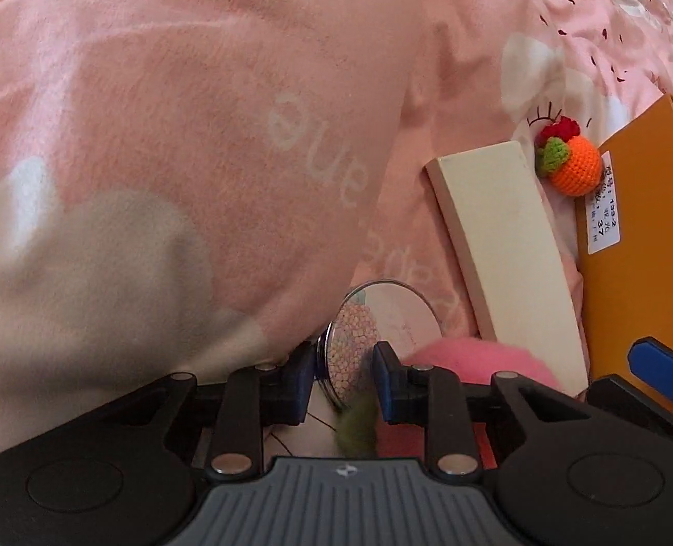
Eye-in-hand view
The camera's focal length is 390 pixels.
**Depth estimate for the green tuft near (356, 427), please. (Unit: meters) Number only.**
0.140

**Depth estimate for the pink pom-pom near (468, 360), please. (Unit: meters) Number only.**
0.140

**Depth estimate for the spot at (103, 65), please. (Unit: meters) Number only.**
0.068

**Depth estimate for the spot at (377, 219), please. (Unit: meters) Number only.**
0.187

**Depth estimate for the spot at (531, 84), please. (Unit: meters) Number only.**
0.203

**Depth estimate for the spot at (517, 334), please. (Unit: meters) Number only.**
0.186

